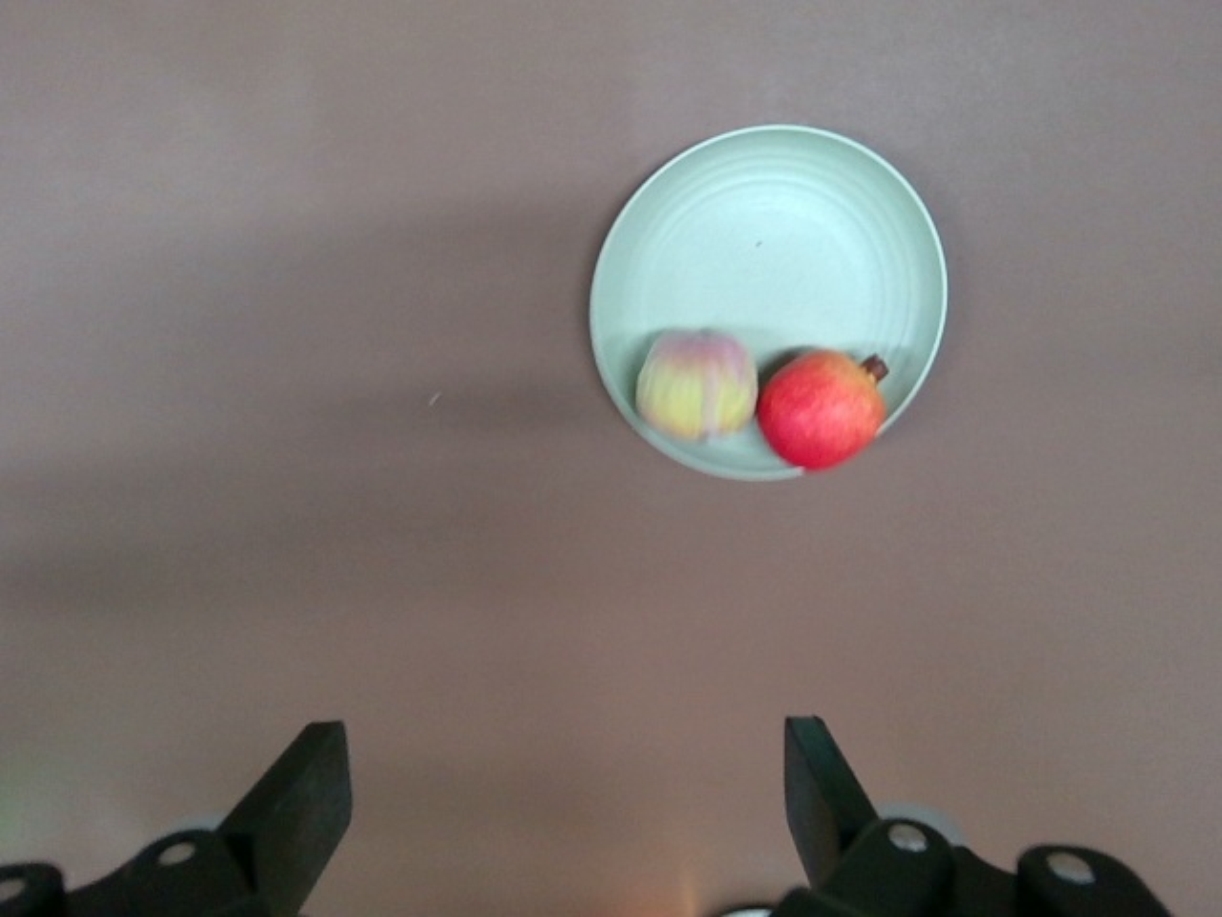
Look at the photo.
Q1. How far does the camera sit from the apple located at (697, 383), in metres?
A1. 0.447 m.

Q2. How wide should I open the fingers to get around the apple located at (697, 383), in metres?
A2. 0.075 m.

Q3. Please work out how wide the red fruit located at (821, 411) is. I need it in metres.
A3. 0.076 m.

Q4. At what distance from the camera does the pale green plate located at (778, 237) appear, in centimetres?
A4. 47.4 cm.

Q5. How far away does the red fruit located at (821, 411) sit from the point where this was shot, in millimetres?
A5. 445 mm.

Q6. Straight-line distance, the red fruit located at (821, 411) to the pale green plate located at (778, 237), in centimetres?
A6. 11.9 cm.

